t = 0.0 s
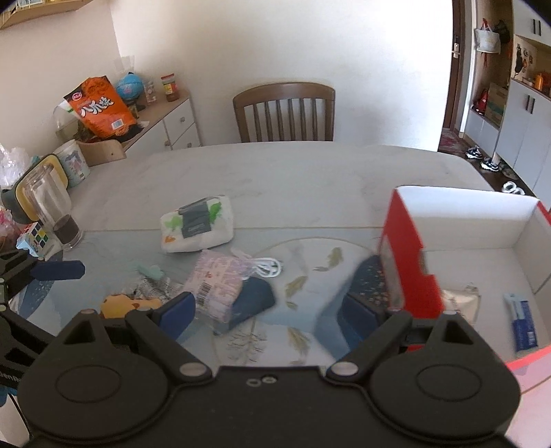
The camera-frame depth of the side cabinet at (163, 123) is 34.3 inches.
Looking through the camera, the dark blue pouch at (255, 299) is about 11.9 inches away.
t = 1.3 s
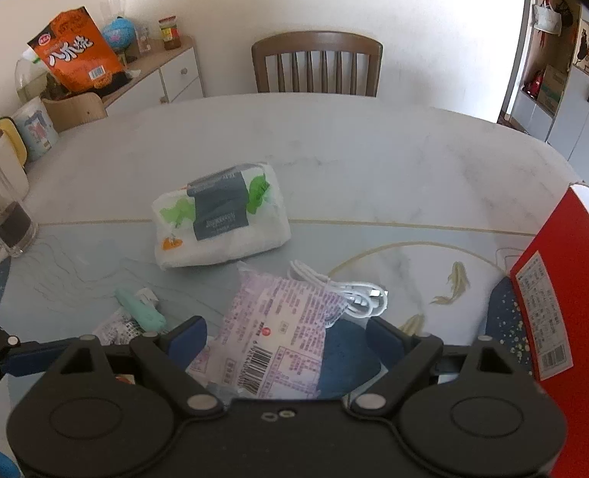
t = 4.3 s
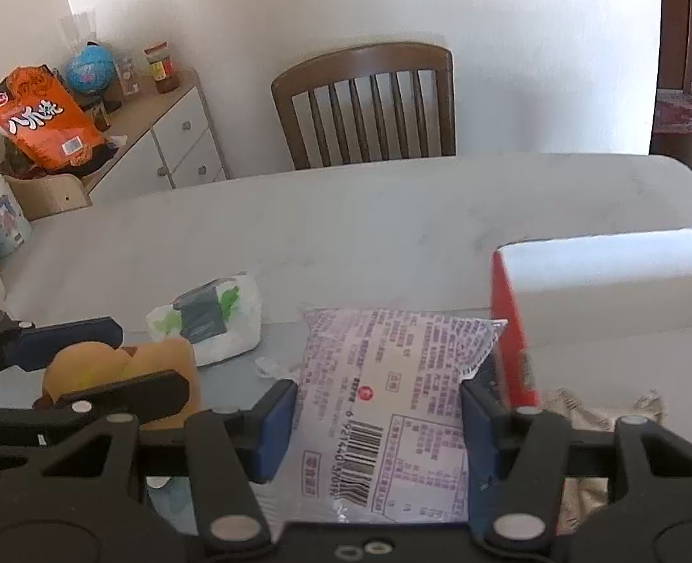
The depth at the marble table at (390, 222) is 21.7 inches.
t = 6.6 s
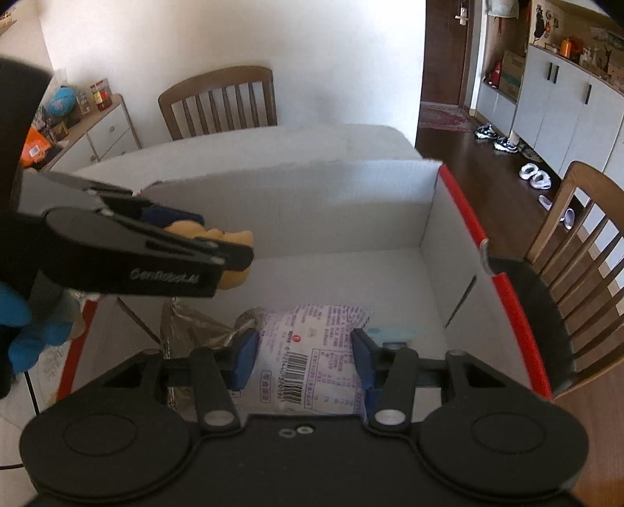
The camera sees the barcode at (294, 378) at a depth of 4.9 inches.
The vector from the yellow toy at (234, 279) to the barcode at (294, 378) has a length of 3.8 inches.
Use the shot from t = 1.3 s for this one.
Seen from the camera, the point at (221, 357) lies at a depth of 5.6 inches.
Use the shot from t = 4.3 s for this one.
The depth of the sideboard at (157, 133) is 39.7 inches.
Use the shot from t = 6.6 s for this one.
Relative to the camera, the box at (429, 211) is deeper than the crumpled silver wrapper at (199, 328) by 1.9 inches.
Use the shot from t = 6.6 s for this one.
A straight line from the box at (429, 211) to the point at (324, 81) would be 38.3 inches long.
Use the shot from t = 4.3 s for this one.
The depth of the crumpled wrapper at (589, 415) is 10.6 inches.
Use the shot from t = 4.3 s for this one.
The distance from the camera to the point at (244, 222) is 24.2 inches.
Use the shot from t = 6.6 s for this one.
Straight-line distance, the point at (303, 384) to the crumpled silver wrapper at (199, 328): 4.7 inches.
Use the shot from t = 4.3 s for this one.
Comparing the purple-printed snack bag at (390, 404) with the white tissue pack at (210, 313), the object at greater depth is the white tissue pack.
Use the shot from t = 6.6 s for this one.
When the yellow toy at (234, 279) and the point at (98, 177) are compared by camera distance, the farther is the point at (98, 177).
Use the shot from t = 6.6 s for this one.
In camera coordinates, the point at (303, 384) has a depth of 4.9 inches.
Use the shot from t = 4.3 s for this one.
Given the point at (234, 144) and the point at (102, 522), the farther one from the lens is the point at (234, 144).
